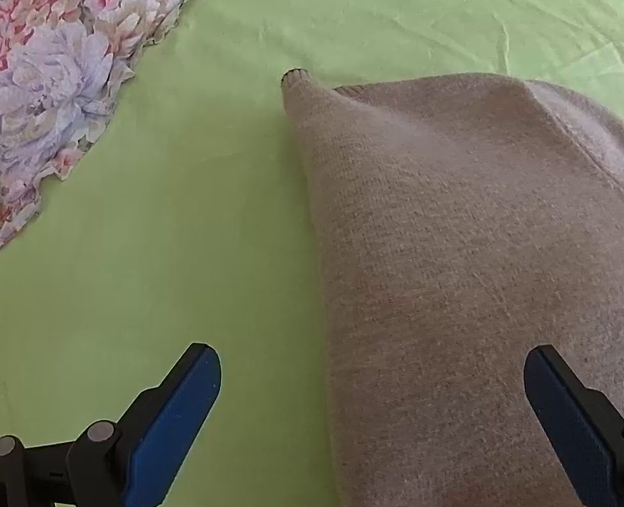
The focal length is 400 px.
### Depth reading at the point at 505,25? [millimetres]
321 mm

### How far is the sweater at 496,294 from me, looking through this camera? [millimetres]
145 mm

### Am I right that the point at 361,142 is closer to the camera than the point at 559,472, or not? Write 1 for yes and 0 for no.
0

